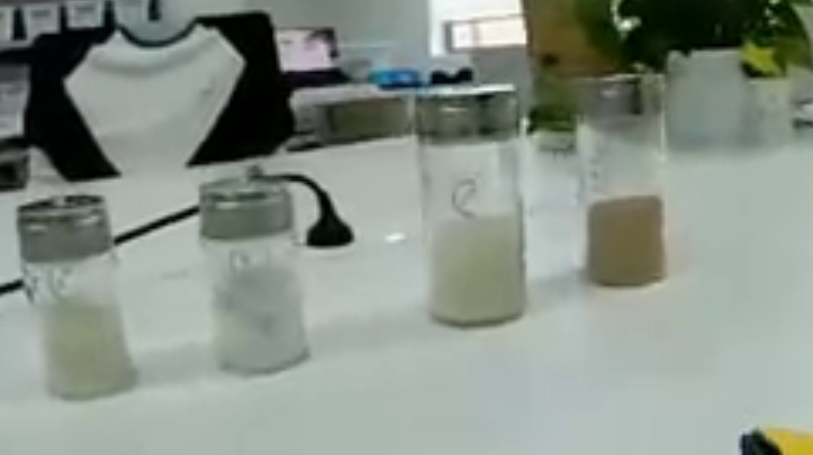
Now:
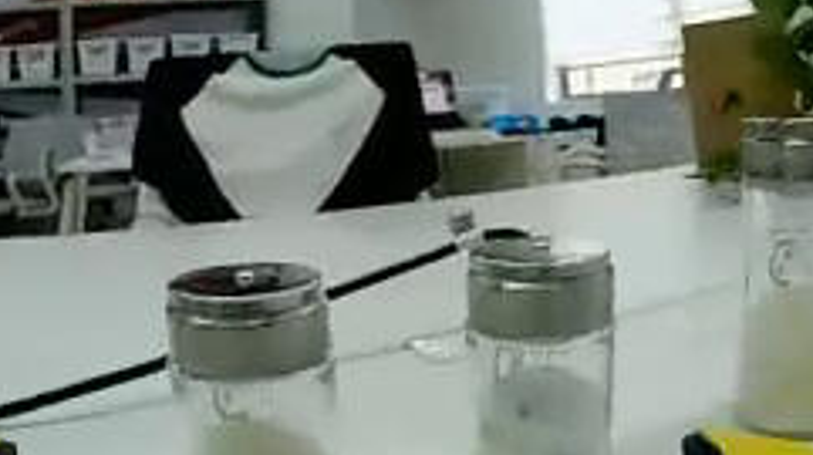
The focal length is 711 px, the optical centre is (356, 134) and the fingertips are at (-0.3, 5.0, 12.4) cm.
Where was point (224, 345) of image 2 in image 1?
[48, 243]
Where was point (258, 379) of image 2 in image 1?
[69, 261]
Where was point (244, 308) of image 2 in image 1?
[61, 218]
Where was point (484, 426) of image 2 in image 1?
[222, 303]
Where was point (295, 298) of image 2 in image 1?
[90, 210]
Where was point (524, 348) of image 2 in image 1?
[233, 247]
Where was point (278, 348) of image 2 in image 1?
[82, 243]
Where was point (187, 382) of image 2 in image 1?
[27, 268]
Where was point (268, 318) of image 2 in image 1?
[74, 224]
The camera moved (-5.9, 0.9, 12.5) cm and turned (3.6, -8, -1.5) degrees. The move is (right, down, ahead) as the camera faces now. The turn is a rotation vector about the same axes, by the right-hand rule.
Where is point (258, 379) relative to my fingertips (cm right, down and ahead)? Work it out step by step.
In image 1: (69, 261)
Lens distortion: too large to triangulate
Estimated depth ≈ 16.7 cm
Right of the camera ≈ -2.4 cm
Down from the camera ≈ 6.0 cm
Offset = (right, down, depth) - fingertips = (-2.4, 6.0, 16.7) - (-0.3, 5.0, 12.4) = (-2.1, 1.0, 4.3) cm
Between the fingers? no
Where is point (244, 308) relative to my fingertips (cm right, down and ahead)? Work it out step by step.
In image 1: (61, 218)
Lens distortion: too large to triangulate
Estimated depth ≈ 16.9 cm
Right of the camera ≈ -2.8 cm
Down from the camera ≈ 4.2 cm
Offset = (right, down, depth) - fingertips = (-2.8, 4.2, 16.9) - (-0.3, 5.0, 12.4) = (-2.5, -0.8, 4.5) cm
Between the fingers? no
